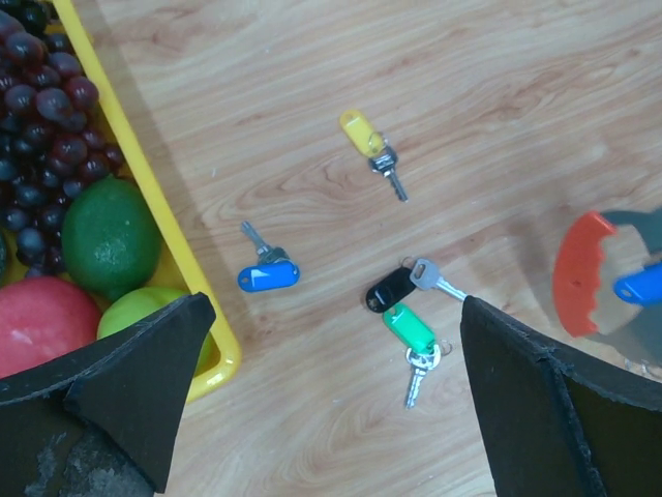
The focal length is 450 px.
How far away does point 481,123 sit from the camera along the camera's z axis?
15.84 inches

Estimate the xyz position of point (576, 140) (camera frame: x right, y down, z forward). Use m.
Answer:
(0.224, -0.099, 0.404)

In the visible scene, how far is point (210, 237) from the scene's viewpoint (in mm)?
365

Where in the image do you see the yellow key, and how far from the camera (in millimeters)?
(366, 140), 387 millimeters

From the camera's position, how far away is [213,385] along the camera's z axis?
281mm

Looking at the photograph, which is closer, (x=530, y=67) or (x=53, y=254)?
(x=53, y=254)

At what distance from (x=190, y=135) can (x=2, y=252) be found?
165 millimetres

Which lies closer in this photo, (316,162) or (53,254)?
(53,254)

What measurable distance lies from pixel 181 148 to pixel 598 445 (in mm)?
373

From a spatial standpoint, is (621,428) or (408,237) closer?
(621,428)

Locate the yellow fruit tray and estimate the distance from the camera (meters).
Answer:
(128, 135), 0.314 meters

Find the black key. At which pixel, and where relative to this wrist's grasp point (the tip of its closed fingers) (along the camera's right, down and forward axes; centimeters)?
(395, 288), offset (5.1, 1.3, 20.7)

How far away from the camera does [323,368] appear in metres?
0.35

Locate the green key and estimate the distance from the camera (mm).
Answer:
[409, 329], 350 mm

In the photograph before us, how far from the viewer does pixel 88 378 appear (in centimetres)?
7.9

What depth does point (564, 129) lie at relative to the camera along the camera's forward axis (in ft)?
1.33

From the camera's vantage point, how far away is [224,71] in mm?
400

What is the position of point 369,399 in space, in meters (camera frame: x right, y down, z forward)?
(0.030, 0.116, 0.343)

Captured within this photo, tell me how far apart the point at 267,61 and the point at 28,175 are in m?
0.21

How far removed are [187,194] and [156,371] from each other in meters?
0.29

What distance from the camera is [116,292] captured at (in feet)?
1.01
